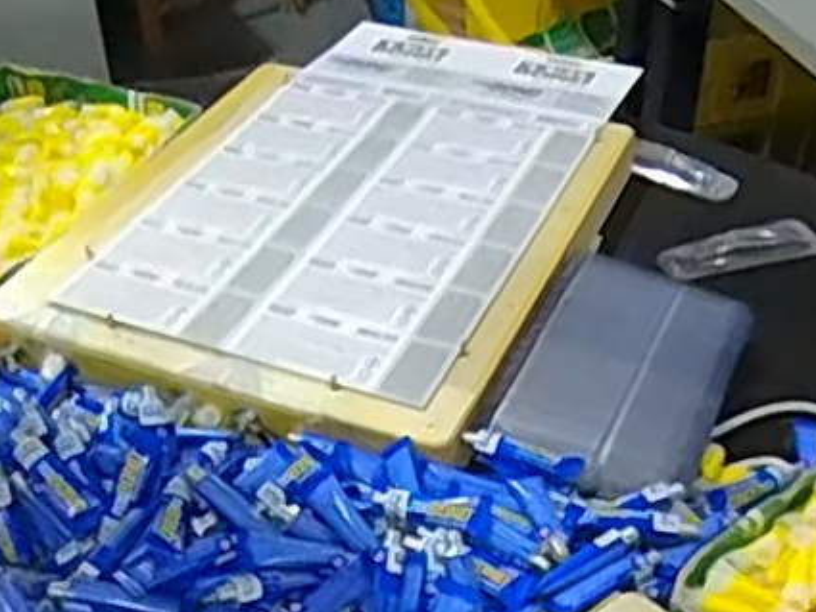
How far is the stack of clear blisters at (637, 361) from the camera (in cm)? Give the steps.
Endpoints: (660, 274), (580, 486)
Real size ~ 12.0 cm
Apparent size = sqrt((660 - 580)**2 + (486 - 274)**2) = 227 px
Focal length ~ 1150 px
Distance = focal length * real size / apparent size = 1150 * 12.0 / 227 = 60.8 cm
